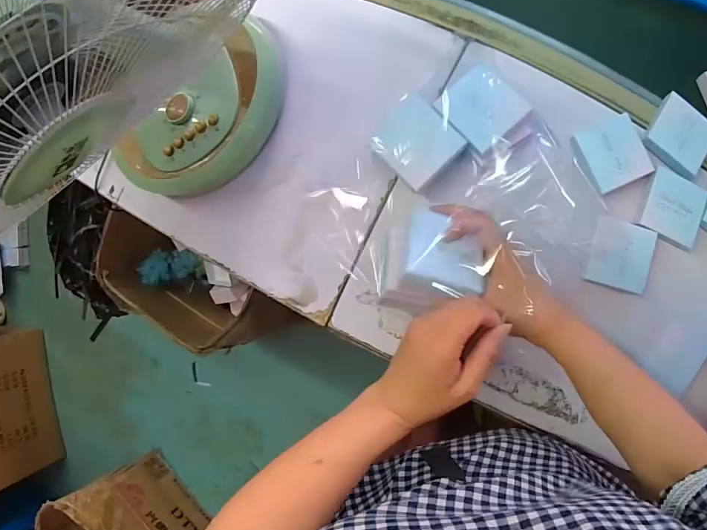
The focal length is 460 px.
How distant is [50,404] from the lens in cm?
158.1

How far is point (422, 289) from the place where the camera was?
412 mm

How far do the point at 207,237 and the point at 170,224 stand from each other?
0.067 meters

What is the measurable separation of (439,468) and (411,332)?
129 millimetres

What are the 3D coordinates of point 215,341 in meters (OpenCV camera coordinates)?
(-0.245, 0.129, 0.771)

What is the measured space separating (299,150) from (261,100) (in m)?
0.080

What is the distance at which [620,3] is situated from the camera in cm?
43.1

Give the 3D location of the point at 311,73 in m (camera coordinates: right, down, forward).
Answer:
(-0.058, -0.244, 0.548)

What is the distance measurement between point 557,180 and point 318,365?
3.441 ft

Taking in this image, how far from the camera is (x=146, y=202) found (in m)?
0.621

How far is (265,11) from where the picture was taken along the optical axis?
562 millimetres

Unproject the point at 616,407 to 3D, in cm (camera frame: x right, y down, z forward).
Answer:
(22.5, 12.1, 33.3)

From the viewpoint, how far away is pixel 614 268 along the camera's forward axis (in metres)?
0.449

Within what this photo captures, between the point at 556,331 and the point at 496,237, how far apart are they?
10.5cm

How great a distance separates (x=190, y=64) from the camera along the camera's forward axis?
525 millimetres

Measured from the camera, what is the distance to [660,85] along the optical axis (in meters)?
0.437

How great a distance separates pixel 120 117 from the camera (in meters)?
0.559
